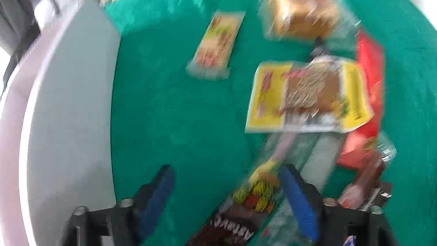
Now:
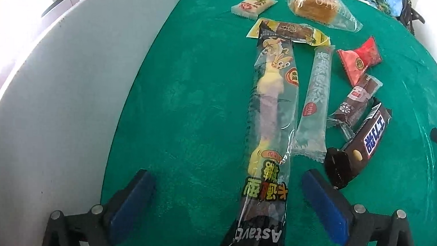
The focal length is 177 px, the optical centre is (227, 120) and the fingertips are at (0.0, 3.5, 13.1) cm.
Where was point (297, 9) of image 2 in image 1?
[278, 31]
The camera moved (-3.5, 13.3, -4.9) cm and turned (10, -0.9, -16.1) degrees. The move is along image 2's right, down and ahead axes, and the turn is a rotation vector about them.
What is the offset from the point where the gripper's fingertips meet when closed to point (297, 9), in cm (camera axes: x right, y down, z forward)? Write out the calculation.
Same point in image 1: (278, 31)
Lens distortion: too large to triangulate
Depth by eye ≈ 22.6 cm
Right of the camera ≈ 11.3 cm
Down from the camera ≈ -17.9 cm
From the fingertips = (right, down, depth) - fingertips = (11.3, -17.9, 22.6) - (0.0, 3.5, 13.1) = (11.3, -21.4, 9.5) cm
Is that point where the fingertips would close? no
